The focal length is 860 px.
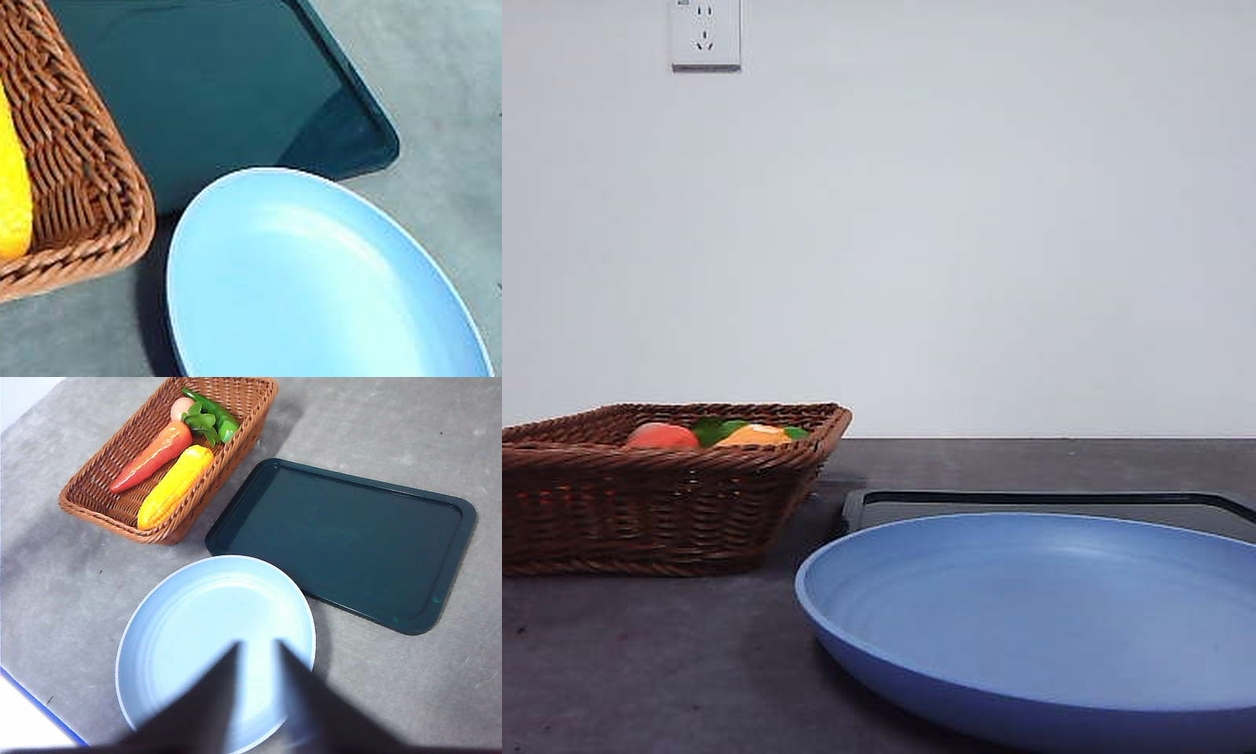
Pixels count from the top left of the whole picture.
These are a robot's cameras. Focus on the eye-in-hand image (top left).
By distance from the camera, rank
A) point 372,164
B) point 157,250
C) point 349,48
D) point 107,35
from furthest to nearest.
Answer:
point 349,48, point 372,164, point 107,35, point 157,250

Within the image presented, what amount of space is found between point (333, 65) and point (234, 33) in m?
0.08

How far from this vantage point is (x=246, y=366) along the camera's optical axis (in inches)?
16.53

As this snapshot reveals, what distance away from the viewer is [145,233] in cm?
34.7

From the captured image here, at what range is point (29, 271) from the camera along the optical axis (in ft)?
1.01

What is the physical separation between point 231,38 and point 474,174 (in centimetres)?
20.8

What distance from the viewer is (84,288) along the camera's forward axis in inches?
15.48

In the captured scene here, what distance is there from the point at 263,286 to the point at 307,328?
32mm

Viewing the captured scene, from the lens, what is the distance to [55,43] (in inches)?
15.17

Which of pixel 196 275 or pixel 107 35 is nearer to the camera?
pixel 196 275

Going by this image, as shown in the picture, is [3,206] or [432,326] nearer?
[3,206]

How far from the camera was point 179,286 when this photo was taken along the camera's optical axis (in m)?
0.41

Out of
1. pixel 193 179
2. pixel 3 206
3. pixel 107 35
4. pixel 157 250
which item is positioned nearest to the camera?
pixel 3 206

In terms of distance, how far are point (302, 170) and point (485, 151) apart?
0.20m

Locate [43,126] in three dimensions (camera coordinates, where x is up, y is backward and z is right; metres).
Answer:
(0.028, -0.378, -0.093)

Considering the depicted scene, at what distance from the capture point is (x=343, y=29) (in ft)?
2.16

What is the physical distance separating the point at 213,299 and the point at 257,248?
50 mm

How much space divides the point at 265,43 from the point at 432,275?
7.53 inches

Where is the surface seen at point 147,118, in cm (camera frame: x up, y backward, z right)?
(3.9, -48.0, -5.8)

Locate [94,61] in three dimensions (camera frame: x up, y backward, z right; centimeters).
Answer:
(7.2, -48.4, -8.9)

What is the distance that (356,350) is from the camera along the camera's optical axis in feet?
1.54

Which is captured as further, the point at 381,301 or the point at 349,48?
the point at 349,48

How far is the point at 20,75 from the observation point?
386 millimetres
